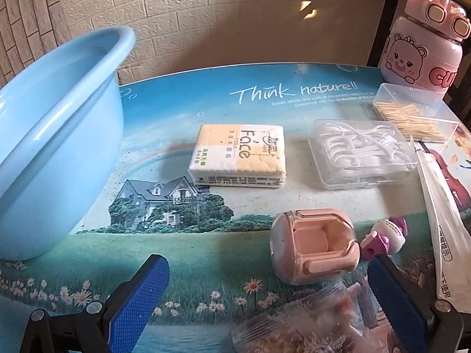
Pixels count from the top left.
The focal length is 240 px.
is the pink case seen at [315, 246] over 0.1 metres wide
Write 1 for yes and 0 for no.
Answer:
0
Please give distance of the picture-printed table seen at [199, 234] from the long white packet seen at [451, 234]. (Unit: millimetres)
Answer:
175
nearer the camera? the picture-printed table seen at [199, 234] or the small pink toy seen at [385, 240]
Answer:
small pink toy
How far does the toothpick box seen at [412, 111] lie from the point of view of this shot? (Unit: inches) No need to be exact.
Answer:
9
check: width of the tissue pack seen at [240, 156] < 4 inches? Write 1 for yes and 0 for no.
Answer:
1
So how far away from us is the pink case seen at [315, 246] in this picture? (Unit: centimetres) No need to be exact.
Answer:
12
